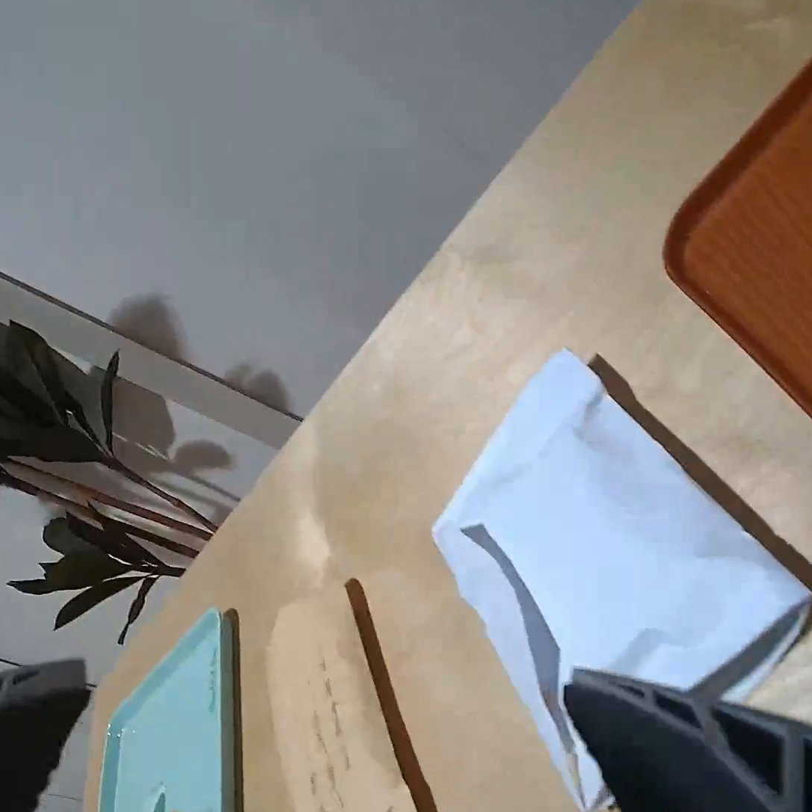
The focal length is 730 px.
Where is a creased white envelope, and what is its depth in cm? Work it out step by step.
Location: (590, 555)
Endpoints: (505, 668), (693, 482)
Span in pixels = √((693 − 505)² + (668 − 482)²) = 264 px
True span ≈ 10.7 cm
Depth = focal length × true span / span in pixels = 730 × 10.7 / 264 = 29.6 cm
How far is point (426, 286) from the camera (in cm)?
53.5
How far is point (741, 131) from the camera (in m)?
0.330
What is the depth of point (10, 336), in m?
1.379
